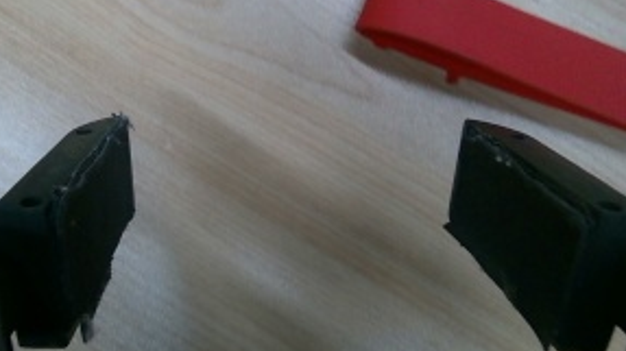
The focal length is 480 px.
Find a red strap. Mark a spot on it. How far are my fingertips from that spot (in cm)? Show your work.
Where the fingertips would meet: pixel (289, 158), depth ≈ 11.2 cm
Red strap: pixel (430, 18), depth ≈ 11.1 cm
Ahead = object depth - fingertip depth = 11.1 - 11.2 = -0.1 cm
Right of the fingertips ≈ 3.3 cm
Down from the fingertips ≈ -3.3 cm
Total distance = √(ahead² + right² + down²) = √((-0.1)² + 3.3² + (-3.3)²) = 4.7 cm
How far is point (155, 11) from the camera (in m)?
0.129
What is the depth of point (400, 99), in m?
0.125
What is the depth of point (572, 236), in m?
0.066
